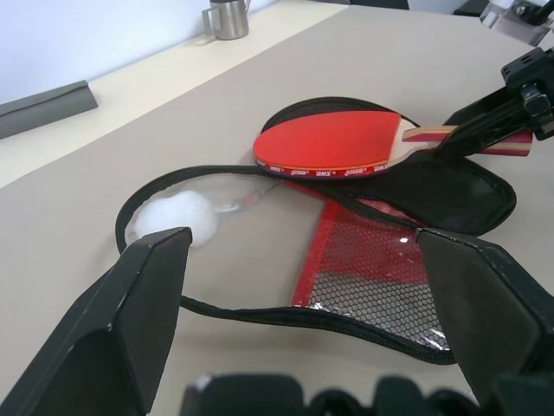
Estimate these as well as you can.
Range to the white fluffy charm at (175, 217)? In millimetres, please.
268
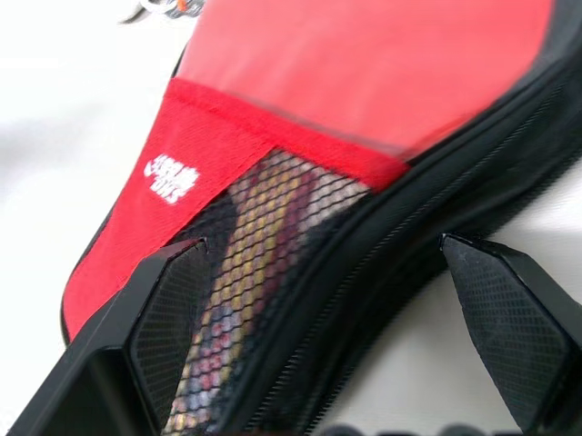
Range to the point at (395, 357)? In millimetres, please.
109
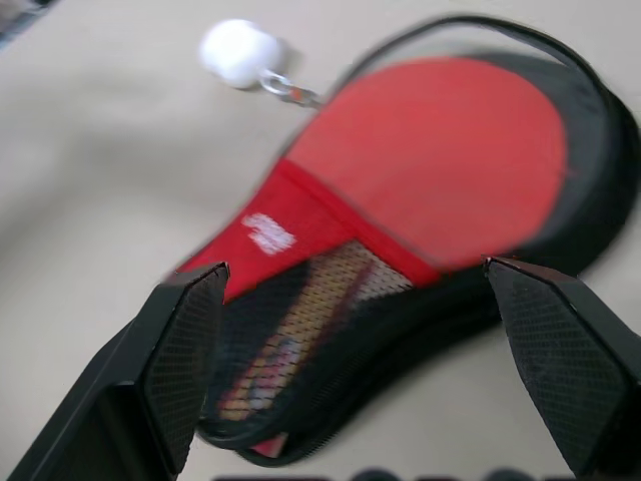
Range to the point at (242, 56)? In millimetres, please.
308
